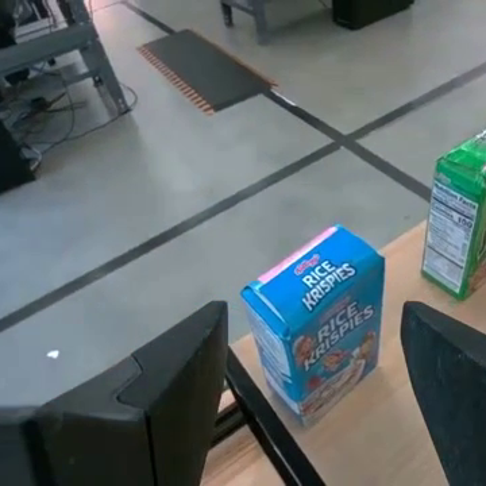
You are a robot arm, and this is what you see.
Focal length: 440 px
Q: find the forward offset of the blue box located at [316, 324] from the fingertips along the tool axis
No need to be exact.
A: Around 4 inches to go.
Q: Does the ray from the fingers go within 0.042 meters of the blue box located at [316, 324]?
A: No.
